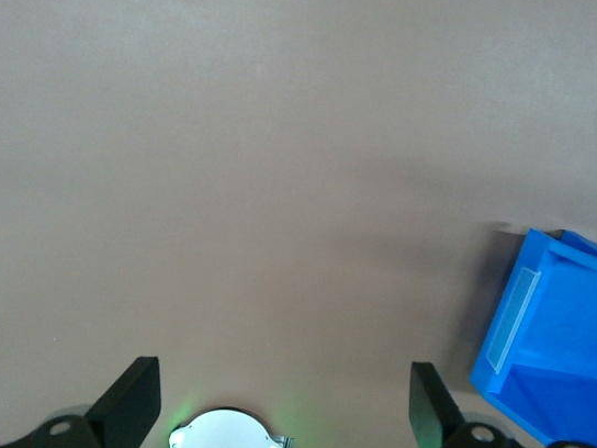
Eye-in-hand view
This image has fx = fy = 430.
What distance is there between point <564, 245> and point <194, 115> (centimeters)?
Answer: 48.1 cm.
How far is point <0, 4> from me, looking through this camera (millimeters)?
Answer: 514 mm.
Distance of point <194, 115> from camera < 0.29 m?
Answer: No.
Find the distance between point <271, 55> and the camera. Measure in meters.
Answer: 0.514 m.
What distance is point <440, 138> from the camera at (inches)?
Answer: 21.0 in.
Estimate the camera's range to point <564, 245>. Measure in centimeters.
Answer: 50.0 cm.
